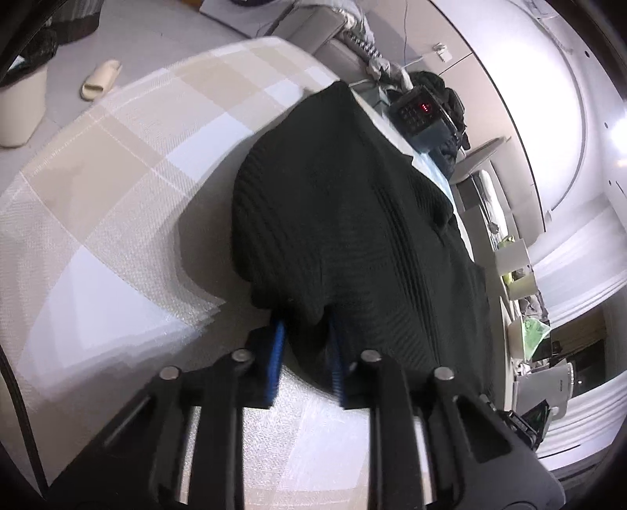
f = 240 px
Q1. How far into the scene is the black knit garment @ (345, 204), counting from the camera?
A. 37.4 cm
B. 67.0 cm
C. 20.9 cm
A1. C. 20.9 cm

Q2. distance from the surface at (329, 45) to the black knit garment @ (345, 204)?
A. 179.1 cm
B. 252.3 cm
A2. A. 179.1 cm

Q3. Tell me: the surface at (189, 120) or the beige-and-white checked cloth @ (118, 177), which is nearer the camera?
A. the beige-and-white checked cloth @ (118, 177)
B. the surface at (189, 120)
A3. A. the beige-and-white checked cloth @ (118, 177)

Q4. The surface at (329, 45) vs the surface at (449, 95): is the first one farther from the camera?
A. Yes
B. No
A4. B. No

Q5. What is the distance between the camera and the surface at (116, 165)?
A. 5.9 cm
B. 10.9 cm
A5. B. 10.9 cm

